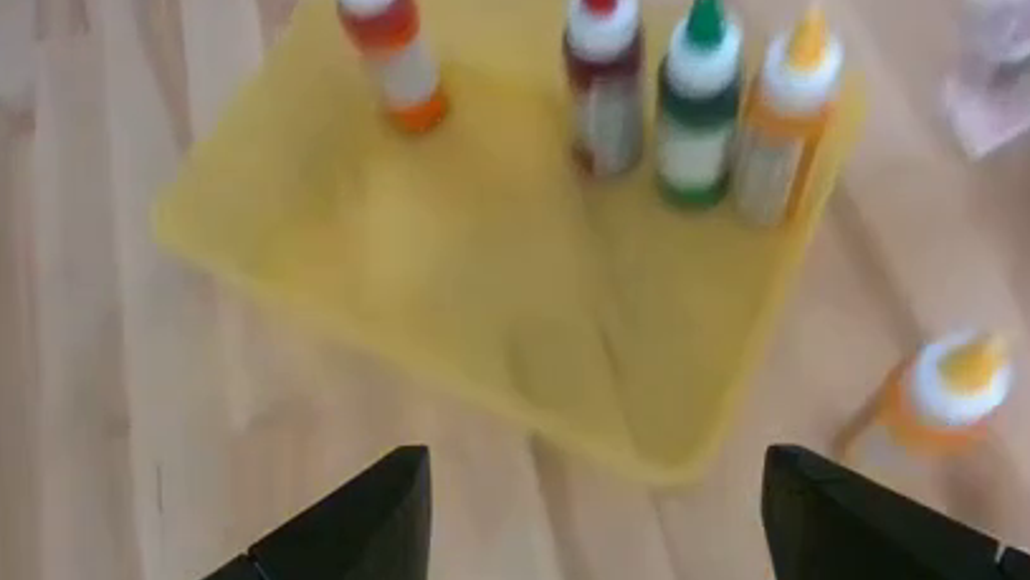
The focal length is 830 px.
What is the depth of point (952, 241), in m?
0.370
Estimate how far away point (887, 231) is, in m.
0.375
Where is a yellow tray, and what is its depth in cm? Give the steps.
Position in the image: (583, 302)
Edges: (266, 62), (784, 293)
Size in the image = sqrt((784 - 266)**2 + (293 - 62)**2) = 567 px
Physical size ~ 26.1 cm
Depth = focal length * physical size / size in the image = 830 * 26.1 / 567 = 38.2 cm
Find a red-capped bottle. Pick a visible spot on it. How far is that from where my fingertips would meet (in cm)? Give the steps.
Where the fingertips would meet: pixel (616, 491), depth ~ 10.9 cm
Red-capped bottle: pixel (606, 16), depth ~ 31.5 cm
Ahead = object depth - fingertip depth = 31.5 - 10.9 = 20.6 cm
Right of the fingertips ~ 1.6 cm
Down from the fingertips ~ -14.6 cm
Total distance = sqrt(ahead**2 + right**2 + down**2) = sqrt(20.6**2 + 1.6**2 + (-14.6)**2) = 25.3 cm
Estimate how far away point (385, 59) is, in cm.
37.3
